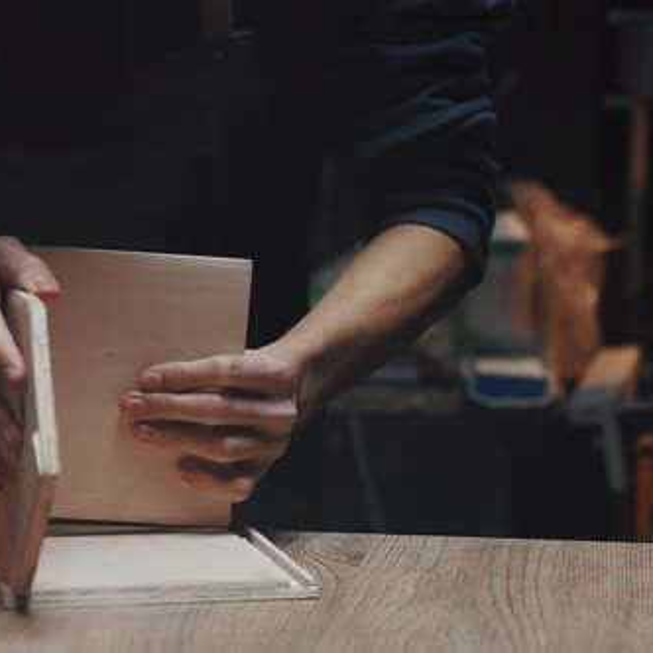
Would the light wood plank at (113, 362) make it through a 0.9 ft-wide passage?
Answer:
Yes.
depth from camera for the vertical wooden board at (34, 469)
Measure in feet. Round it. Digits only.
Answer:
5
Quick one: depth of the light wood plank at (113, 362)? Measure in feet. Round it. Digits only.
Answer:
5
